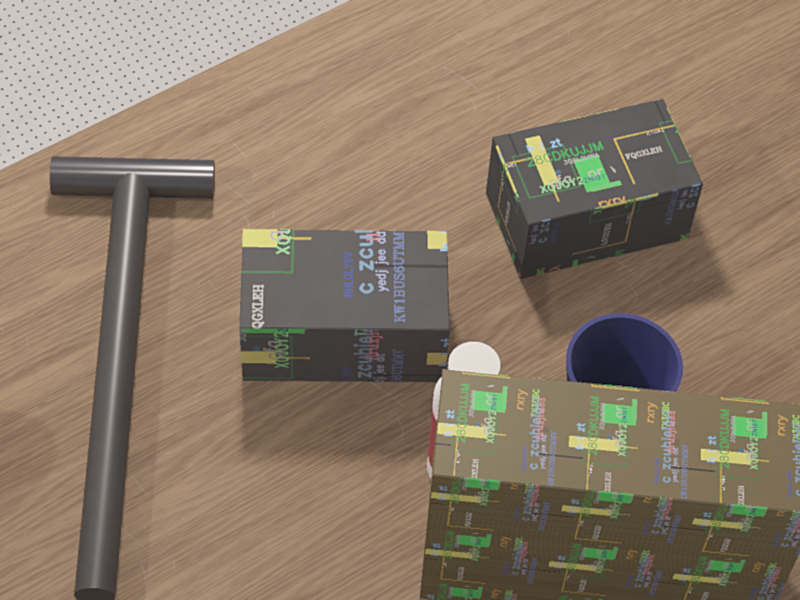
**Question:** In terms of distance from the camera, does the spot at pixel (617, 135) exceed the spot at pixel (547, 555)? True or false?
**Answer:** True.

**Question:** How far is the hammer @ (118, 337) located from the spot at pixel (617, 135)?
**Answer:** Roughly 36 cm.

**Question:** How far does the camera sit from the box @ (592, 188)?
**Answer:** Roughly 131 cm.

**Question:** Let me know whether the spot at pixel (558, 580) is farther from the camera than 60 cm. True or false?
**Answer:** True.

